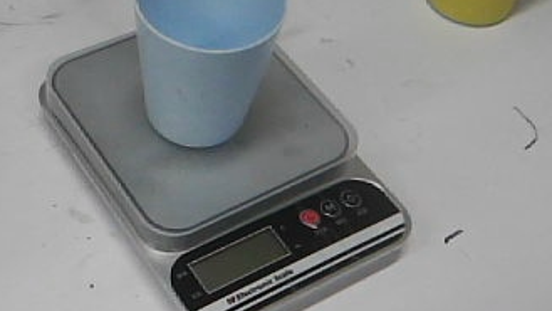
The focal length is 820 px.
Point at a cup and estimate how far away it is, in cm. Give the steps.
Position in the image: (208, 2)
Edge pixels: (138, 47), (272, 47)
Span in the image = 272 − 138 = 134 px
Actual span ≈ 6.5 cm
Distance from the camera = focal length × actual span / span in the image = 820 × 6.5 / 134 = 39.8 cm
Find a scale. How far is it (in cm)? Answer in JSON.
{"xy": [257, 224], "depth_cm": 45.4}
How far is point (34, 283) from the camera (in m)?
0.450
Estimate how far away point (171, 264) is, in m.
0.438
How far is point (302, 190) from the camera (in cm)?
46.6
